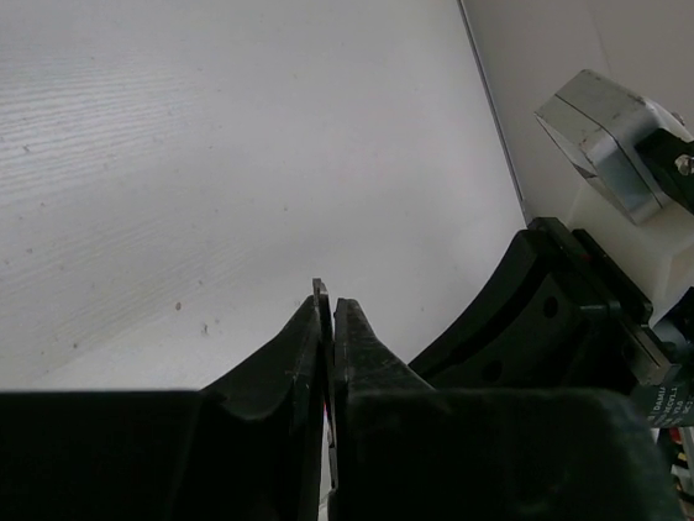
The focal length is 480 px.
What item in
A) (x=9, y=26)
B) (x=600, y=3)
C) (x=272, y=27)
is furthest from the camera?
(x=600, y=3)

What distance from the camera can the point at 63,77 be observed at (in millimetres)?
309

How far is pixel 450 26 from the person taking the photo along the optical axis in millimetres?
668

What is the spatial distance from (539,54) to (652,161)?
685mm

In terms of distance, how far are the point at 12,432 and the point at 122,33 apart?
0.378 meters

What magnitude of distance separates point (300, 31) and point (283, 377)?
45.0 cm

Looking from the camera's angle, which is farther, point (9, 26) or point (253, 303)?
point (253, 303)

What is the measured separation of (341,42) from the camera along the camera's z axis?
1.648ft

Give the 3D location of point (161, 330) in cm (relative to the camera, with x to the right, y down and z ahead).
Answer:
(-12.9, 4.8, 33.6)

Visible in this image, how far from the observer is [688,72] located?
62.4cm

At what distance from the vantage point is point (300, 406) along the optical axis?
77 mm

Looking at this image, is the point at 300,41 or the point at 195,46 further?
the point at 300,41

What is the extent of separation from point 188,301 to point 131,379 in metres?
0.065

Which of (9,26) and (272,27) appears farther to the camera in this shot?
(272,27)

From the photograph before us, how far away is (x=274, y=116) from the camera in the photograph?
428 millimetres

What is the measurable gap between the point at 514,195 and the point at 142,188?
57.4cm

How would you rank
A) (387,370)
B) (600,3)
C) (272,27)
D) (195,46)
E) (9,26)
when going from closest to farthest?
(387,370), (9,26), (195,46), (272,27), (600,3)

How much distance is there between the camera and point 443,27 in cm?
65.6

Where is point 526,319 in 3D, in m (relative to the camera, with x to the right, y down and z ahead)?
(0.065, 0.021, 0.173)

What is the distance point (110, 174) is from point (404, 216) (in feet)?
1.029

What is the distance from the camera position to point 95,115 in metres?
0.320

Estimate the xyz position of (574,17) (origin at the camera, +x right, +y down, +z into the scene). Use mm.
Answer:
(327, -348, 678)

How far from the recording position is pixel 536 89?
74.6cm
